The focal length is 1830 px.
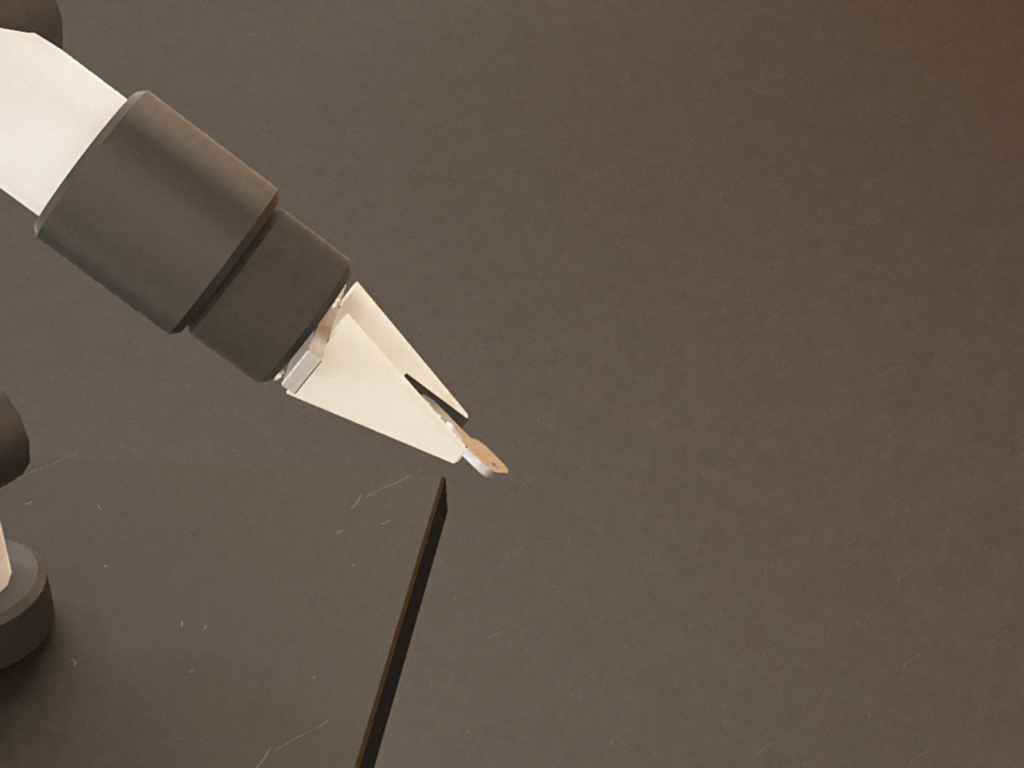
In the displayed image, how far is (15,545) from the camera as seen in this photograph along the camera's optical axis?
100.4 centimetres

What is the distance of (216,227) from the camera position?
0.620 m

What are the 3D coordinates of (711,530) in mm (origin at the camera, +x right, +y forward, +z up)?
(244, 2230, -179)

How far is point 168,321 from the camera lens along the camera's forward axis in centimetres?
63.5

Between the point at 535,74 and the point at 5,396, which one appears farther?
the point at 535,74

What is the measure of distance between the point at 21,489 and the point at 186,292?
533 millimetres

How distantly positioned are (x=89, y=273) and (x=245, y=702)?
36.6 centimetres

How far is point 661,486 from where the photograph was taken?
2313mm

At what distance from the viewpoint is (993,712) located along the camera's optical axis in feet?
6.352

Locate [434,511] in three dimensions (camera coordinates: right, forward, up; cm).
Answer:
(-4.6, 108.1, -7.6)

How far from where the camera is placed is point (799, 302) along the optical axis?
2706mm

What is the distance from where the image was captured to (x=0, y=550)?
96.4 cm

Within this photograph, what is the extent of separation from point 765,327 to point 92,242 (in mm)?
2090

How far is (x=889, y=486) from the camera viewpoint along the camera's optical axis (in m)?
2.296

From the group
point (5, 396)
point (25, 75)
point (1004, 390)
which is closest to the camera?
point (25, 75)

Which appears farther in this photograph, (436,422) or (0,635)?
(0,635)

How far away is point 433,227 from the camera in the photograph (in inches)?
116.49

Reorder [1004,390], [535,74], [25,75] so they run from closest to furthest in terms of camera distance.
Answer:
1. [25,75]
2. [1004,390]
3. [535,74]

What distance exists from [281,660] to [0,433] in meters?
0.188

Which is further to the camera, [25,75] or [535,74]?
[535,74]

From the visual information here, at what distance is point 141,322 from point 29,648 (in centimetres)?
179.1

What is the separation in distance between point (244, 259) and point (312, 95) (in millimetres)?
2881

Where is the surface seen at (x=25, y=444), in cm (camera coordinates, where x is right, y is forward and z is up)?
(-25.1, 94.1, -3.1)
